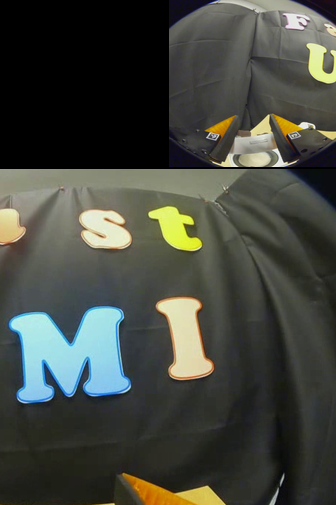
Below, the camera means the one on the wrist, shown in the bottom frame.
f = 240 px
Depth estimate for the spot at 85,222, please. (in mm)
around 766 mm

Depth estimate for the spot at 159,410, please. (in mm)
around 671 mm

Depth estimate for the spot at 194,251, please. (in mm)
around 897 mm

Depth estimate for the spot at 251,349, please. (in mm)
around 835 mm

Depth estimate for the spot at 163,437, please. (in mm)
around 657 mm

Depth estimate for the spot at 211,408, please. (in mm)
around 737 mm

